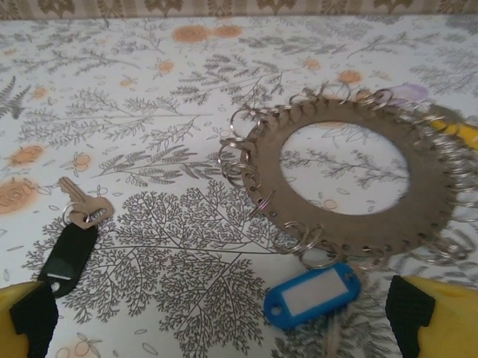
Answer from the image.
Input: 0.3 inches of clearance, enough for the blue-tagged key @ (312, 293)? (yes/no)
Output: no
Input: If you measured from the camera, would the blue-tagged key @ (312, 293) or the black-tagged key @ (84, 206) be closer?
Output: The blue-tagged key is closer to the camera.
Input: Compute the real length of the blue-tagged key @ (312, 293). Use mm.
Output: Maybe 49 millimeters.
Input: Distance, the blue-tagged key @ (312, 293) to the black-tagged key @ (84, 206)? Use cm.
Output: Somewhere around 14.8 centimeters.
